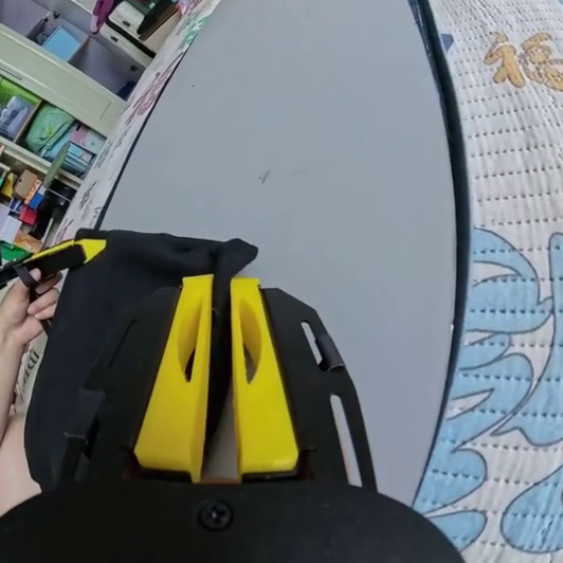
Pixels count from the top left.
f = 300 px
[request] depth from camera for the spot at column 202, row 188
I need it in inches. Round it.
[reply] 14 inches
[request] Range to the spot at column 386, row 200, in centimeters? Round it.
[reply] 21 centimeters
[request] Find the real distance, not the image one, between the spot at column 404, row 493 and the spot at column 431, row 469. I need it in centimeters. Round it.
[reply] 2 centimeters
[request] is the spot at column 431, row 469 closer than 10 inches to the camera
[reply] yes
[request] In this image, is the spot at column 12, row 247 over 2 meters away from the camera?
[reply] yes
